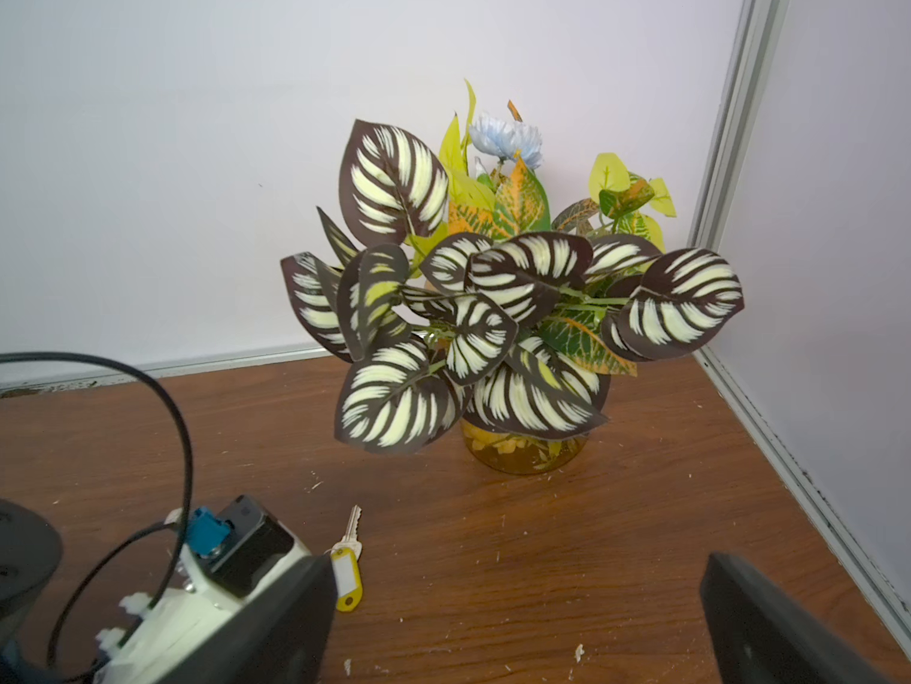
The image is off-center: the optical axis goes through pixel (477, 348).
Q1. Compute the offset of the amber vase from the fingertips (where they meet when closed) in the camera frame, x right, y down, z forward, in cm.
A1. (0.9, 4.3, 29.7)

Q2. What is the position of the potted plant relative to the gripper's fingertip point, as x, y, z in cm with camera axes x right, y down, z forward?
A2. (-1.3, -6.1, 9.1)

